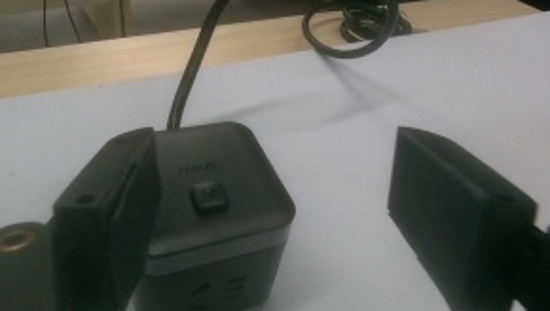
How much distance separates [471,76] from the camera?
36.9 cm

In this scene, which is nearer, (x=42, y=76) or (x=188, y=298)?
(x=188, y=298)

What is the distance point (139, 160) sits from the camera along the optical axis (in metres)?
0.089

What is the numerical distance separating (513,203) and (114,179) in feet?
0.230

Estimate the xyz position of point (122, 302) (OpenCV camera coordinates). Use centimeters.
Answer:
(-2.9, 2.8, 7.8)

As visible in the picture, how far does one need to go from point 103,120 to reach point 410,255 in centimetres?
19.5

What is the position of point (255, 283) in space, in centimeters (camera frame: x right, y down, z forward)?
(-0.8, 5.1, 16.7)

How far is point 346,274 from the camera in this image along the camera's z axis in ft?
0.668

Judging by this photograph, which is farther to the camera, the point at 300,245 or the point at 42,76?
the point at 42,76

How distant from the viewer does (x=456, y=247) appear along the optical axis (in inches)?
3.14

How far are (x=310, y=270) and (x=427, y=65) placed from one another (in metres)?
0.246

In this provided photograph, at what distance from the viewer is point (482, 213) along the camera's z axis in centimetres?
7.3

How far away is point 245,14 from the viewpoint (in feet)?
5.696

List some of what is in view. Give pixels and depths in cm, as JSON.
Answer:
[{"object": "cube", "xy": [217, 217], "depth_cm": 14.3}]

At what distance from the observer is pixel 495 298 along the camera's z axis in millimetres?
77

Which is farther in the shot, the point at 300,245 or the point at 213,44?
the point at 213,44

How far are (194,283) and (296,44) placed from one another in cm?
30.7

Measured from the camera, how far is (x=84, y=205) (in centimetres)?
6.9
